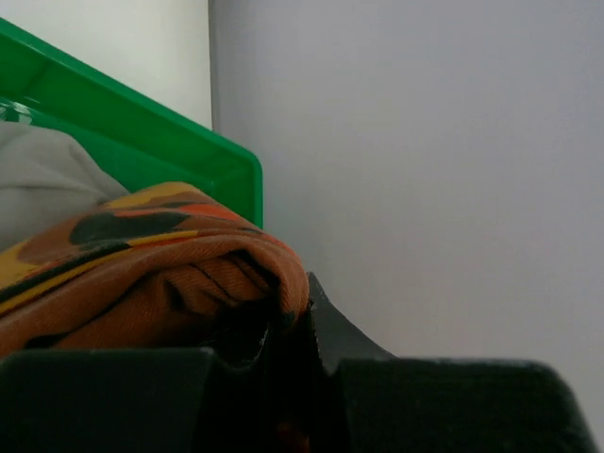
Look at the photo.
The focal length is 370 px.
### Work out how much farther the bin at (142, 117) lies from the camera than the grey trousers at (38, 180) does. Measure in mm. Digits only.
101

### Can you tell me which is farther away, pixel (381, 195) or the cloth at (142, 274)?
pixel (381, 195)

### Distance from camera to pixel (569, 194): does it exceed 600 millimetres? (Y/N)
N

